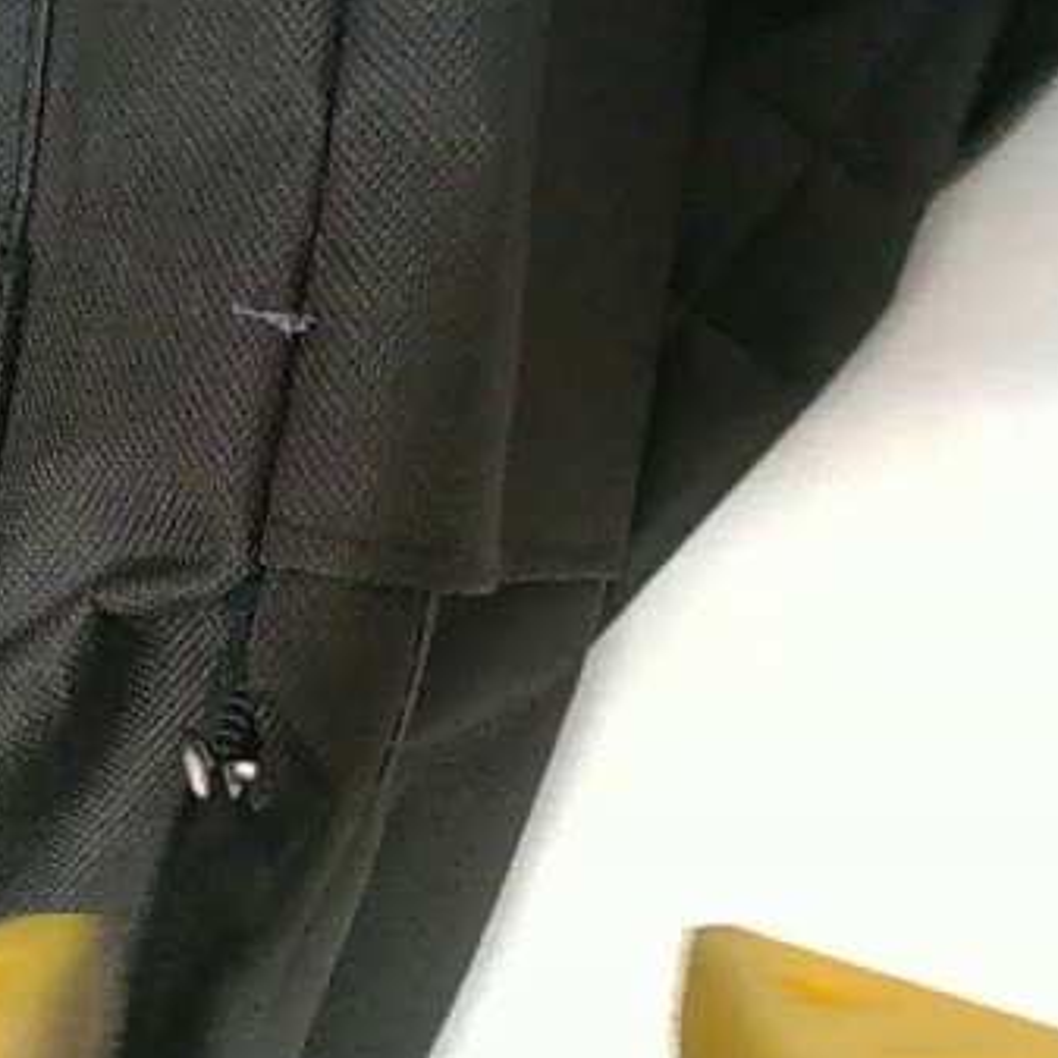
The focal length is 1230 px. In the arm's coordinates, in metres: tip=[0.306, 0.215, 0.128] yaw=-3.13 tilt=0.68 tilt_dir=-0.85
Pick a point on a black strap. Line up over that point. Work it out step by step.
Black strap: pixel (852, 102)
Where the gripper would land: (718, 778)
Gap right in the picture ≈ 0.024 m
Gap up in the picture ≈ 0.095 m
Picture right, in the arm's axes = (cos(yaw), sin(yaw)) = (cos(-3.13), sin(-3.13)) = (-1.000, -0.012)
Picture up, in the arm's axes = (-sin(yaw), cos(yaw)) = (0.012, -1.000)
Move = gap right × picture right + gap up × picture up = 0.024 × (-1.000, -0.012) + 0.095 × (0.012, -1.000) = (-0.023, -0.095) m
Target = tip + move = (0.306, 0.215) + (-0.023, -0.095) = (0.283, 0.120) m
Distance to move = √((-0.023)² + (-0.095)²) = 0.098 m
Lined up before the move (within 0.02 m)? 0.098 ≥ 0.02, so no
